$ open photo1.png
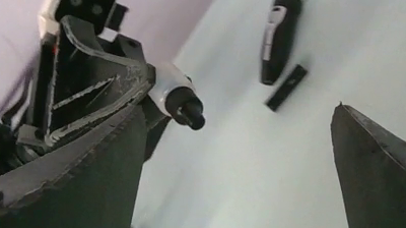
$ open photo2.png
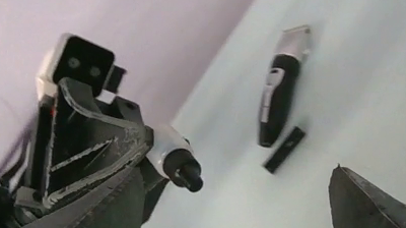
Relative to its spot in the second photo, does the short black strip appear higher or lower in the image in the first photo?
Higher.
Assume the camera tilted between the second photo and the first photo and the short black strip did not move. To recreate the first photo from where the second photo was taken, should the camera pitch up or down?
Down.
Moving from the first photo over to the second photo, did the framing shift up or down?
Up.
